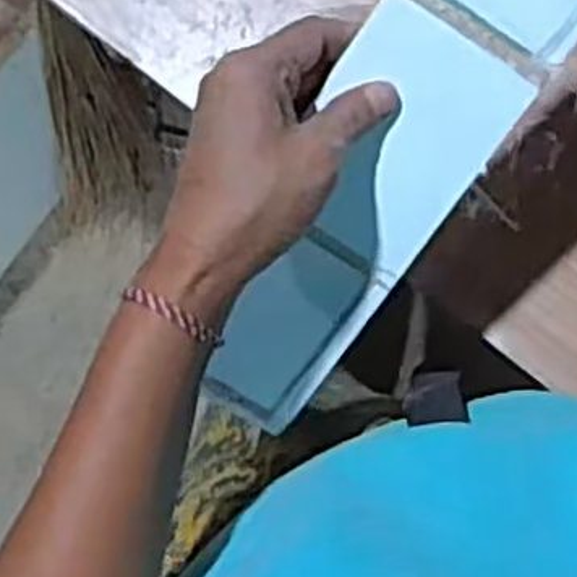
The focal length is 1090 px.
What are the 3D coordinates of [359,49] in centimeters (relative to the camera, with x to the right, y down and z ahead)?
(2.8, -9.4, 42.2)

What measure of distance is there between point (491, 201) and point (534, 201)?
0.069ft

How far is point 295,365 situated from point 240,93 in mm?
132

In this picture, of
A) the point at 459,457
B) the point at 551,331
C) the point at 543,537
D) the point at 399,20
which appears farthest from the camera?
the point at 551,331

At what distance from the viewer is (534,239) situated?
0.557 metres

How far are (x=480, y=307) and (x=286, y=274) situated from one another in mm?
139

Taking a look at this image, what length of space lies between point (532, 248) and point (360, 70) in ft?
0.576

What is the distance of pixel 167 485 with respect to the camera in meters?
0.390

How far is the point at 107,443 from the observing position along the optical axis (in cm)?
37.3

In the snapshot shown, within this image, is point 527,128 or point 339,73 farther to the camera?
point 527,128

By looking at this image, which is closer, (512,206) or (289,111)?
(289,111)

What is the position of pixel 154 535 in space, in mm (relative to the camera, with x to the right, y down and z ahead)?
(-46, 85, 383)

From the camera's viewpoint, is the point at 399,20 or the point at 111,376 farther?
the point at 399,20

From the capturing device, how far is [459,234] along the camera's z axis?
556mm

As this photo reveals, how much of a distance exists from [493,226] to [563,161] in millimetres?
49

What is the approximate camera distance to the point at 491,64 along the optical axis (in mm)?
423

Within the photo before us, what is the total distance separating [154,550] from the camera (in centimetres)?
38.3

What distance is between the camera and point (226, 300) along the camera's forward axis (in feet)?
1.286

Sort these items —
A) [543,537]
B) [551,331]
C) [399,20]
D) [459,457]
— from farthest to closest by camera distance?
[551,331] > [399,20] > [459,457] > [543,537]

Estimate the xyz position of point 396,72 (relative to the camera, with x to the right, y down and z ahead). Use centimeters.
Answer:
(4.3, -8.5, 42.5)

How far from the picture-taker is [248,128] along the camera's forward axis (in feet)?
1.274

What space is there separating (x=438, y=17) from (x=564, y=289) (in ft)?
0.631

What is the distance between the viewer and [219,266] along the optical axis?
0.384 m
